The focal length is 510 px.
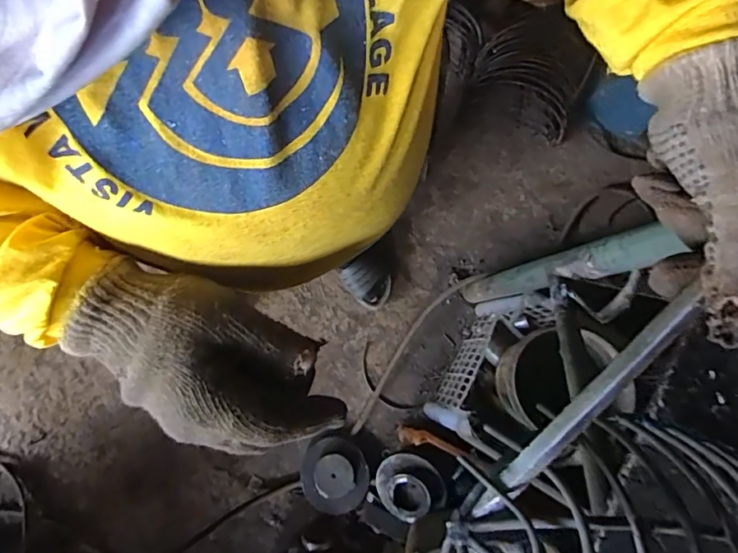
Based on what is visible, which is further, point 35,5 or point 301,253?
point 301,253

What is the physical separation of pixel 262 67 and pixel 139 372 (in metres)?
0.172

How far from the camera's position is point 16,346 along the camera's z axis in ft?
3.734

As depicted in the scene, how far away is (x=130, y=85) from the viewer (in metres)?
0.193

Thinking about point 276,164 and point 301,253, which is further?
point 301,253

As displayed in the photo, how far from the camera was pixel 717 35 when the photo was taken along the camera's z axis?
0.840 ft

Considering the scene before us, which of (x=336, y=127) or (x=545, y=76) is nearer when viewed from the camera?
(x=336, y=127)

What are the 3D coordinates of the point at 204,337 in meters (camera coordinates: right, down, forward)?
(-0.089, 0.032, 0.269)

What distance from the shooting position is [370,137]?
10.03 inches

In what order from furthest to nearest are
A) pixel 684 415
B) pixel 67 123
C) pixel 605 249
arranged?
pixel 605 249
pixel 684 415
pixel 67 123

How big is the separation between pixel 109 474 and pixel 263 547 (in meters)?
0.365

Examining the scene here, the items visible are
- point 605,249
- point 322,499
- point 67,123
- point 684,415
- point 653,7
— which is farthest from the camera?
point 322,499

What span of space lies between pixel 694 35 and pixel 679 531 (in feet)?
0.782

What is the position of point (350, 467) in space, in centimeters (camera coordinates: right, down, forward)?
(-5.1, 39.5, 114.5)

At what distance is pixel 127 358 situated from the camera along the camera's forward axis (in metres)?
0.271

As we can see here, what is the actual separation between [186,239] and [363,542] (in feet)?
3.327

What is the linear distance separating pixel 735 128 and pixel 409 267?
40.97 inches

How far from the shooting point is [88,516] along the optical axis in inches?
42.58

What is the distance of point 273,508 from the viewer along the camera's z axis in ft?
3.780

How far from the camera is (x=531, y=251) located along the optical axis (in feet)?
4.257

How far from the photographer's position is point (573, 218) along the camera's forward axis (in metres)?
1.351

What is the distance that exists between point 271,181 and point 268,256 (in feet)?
0.188

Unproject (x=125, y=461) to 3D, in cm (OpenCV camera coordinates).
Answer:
(-54.2, 40.2, 112.3)
